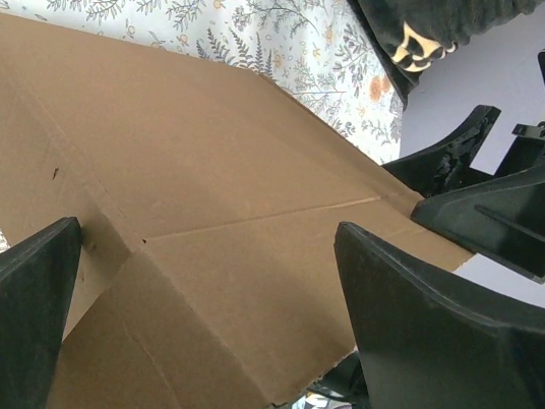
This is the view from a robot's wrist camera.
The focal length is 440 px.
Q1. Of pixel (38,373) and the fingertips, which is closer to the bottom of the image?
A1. pixel (38,373)

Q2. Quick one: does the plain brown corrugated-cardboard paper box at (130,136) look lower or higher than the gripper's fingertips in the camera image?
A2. higher

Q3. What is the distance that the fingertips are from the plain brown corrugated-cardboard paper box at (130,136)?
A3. 0.058 m

